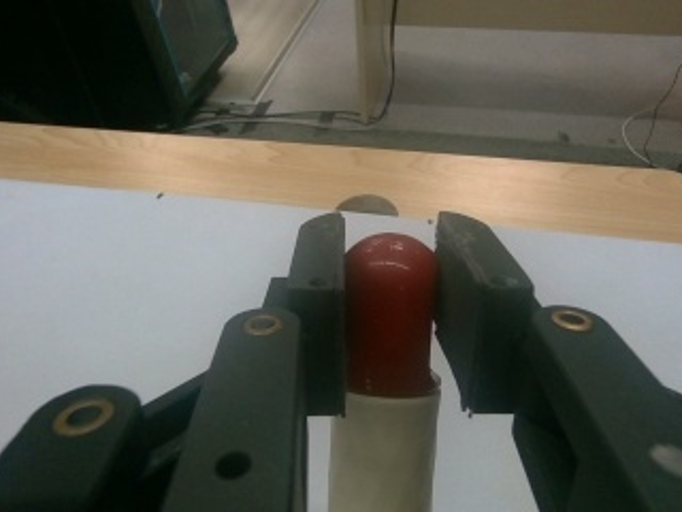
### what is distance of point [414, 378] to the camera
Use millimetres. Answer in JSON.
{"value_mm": 96}

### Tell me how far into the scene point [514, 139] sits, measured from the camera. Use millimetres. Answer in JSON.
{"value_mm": 1488}

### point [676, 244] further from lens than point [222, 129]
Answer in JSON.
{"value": false}

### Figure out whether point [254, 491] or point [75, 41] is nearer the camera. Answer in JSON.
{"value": "point [254, 491]"}

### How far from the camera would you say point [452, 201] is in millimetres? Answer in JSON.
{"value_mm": 354}

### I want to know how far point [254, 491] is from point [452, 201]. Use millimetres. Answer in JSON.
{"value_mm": 328}

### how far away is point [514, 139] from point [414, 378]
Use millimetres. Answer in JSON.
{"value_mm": 1551}

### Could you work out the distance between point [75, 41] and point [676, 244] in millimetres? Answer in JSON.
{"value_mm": 1423}

